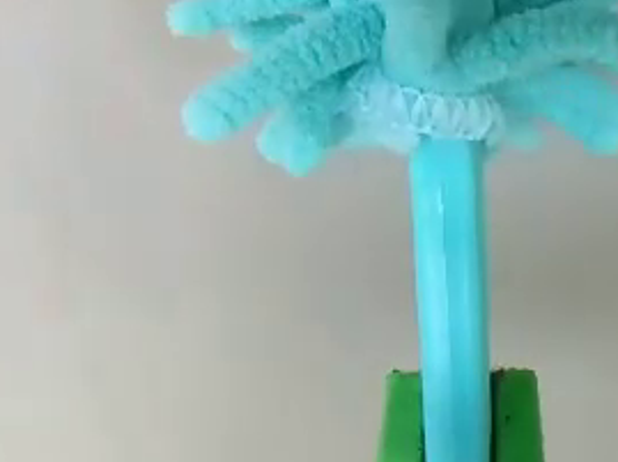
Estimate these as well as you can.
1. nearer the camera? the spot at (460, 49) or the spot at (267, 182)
the spot at (460, 49)
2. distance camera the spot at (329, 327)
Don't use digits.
forty centimetres
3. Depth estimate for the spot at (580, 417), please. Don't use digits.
thirty-six centimetres
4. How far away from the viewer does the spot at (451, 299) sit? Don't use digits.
eleven centimetres
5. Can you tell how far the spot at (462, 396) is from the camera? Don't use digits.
eleven centimetres
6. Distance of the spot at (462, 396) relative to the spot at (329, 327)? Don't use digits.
twenty-nine centimetres
